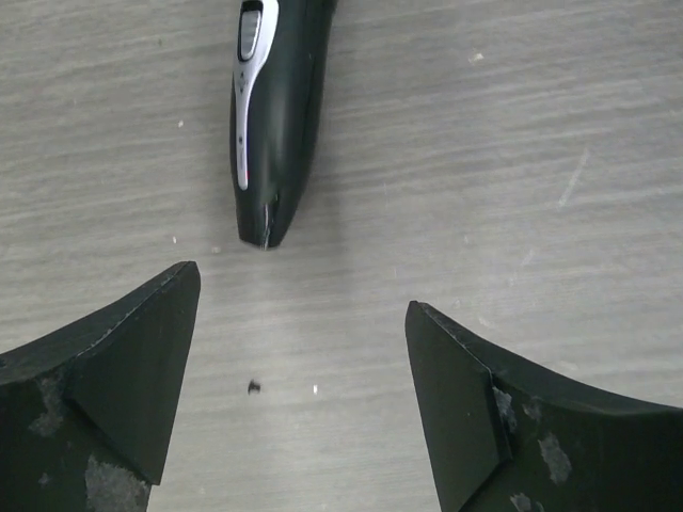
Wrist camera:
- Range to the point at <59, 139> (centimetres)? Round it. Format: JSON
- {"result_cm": 22}
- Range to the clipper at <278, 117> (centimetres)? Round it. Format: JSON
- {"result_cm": 19}
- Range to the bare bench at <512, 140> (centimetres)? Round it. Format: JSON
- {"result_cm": 23}
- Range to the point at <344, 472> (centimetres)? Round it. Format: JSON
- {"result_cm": 26}
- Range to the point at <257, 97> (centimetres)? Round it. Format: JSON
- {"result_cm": 18}
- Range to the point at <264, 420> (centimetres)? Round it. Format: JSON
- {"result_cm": 25}
